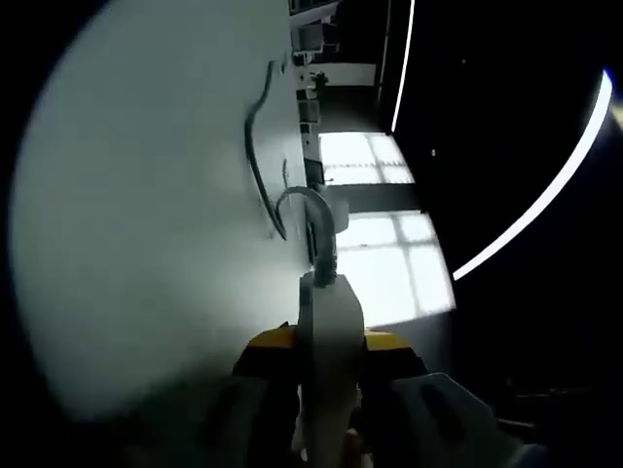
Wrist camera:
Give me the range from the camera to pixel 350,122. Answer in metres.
4.547
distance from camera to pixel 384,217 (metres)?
3.161
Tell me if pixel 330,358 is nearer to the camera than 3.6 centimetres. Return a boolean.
False
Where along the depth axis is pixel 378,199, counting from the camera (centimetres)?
331.3
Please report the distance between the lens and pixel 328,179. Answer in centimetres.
362.6
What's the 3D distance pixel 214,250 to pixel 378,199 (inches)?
133.7
